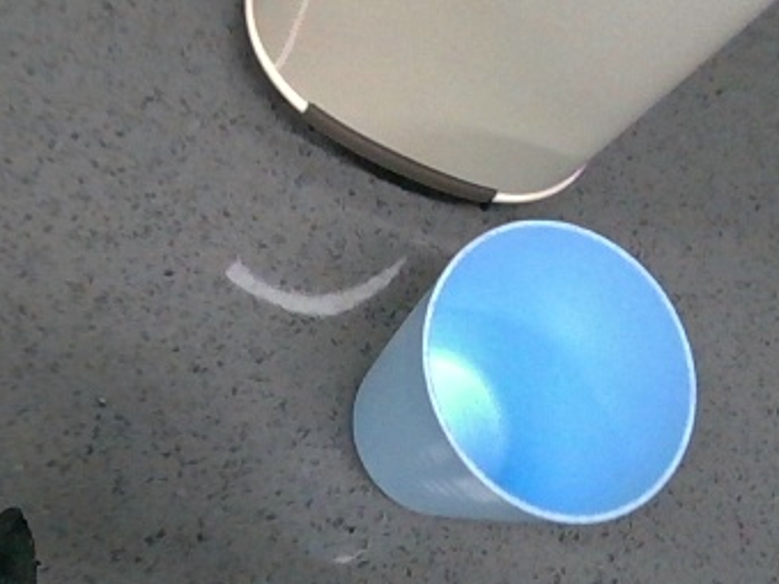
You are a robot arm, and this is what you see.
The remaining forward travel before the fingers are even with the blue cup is 0.173m.
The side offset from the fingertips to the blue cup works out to 0.055m to the right.
